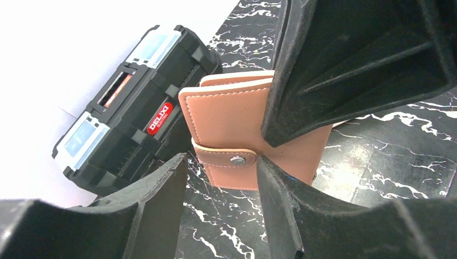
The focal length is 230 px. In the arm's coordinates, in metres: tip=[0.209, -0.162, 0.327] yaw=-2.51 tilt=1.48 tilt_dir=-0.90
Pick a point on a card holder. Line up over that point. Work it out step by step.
Card holder: pixel (222, 105)
Where the gripper would land: (220, 159)
Error right in the image ≈ 0.021 m
Error up in the image ≈ 0.008 m
Image right, in the arm's axes = (cos(yaw), sin(yaw)) = (cos(-2.51), sin(-2.51)) = (-0.807, -0.590)
Image up, in the arm's axes = (-sin(yaw), cos(yaw)) = (0.590, -0.807)
Move = error right × image right + error up × image up = 0.021 × (-0.807, -0.590) + 0.008 × (0.590, -0.807) = (-0.012, -0.019) m
New position = tip + move = (0.209, -0.162) + (-0.012, -0.019) = (0.197, -0.181) m
Distance to move = √((-0.012)² + (-0.019)²) = 0.022 m
Lined up to begin with (within 0.02 m)? 0.022 ≥ 0.02, so no
